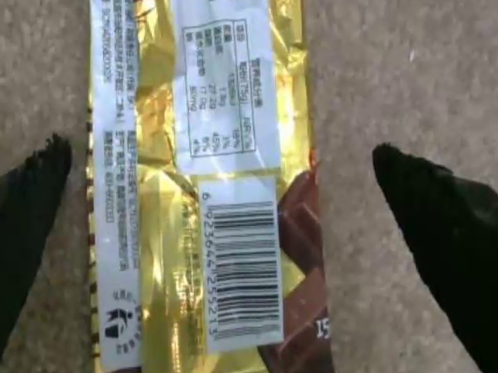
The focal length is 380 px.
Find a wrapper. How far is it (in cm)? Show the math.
Pixel: (236, 322)
Edge pixels: (137, 141), (311, 133)
Size in pixels = sqrt((311 - 137)^2 + (141 - 133)^2) = 174 px
Real size: about 5.8 cm
Depth = focal length * real size / size in pixels = 380 * 5.8 / 174 = 12.7 cm
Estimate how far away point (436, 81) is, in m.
0.174
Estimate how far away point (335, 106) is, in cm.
15.4
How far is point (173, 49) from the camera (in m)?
0.118
